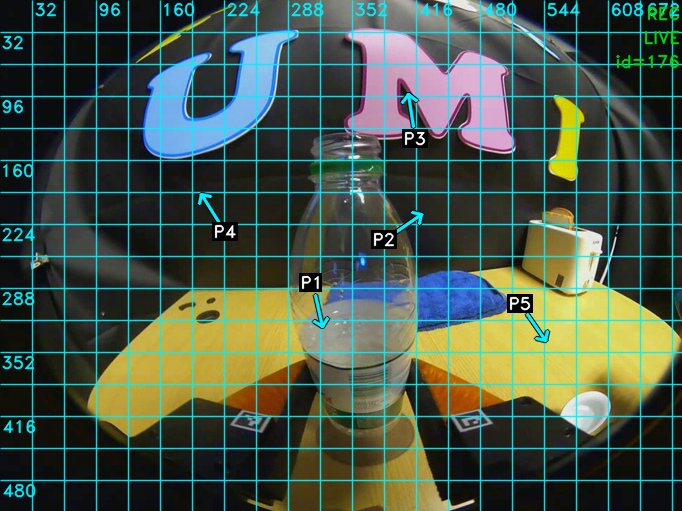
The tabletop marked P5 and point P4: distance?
64.1 cm
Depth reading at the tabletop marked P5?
21.3 cm
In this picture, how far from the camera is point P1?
8.9 cm
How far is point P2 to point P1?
36.8 cm
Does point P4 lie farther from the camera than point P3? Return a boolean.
true
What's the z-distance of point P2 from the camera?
40.1 cm
